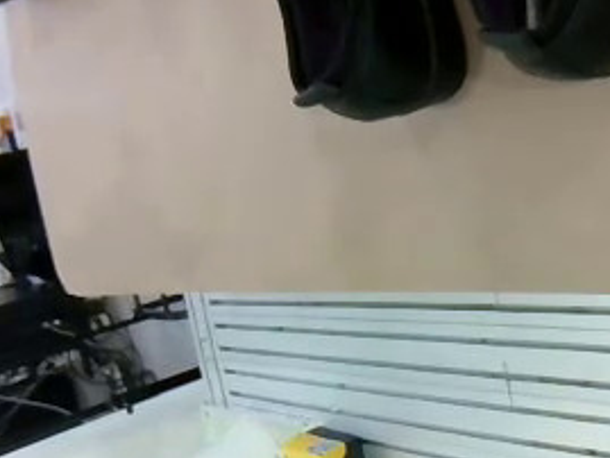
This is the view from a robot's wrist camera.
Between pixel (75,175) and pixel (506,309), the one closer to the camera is pixel (506,309).
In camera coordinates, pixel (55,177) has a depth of 0.98 metres.
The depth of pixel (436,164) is 0.51 metres.
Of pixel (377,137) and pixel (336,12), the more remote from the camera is pixel (377,137).
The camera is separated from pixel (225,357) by 1.04 metres.
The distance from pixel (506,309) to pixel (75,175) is 0.52 metres.
